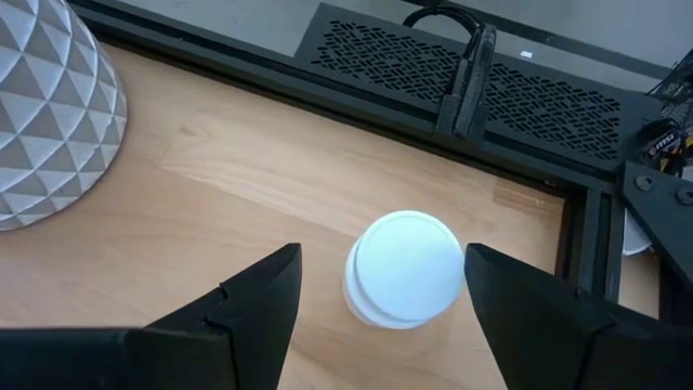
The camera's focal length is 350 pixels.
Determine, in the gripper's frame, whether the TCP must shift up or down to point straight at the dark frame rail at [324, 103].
up
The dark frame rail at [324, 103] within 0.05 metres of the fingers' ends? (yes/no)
no
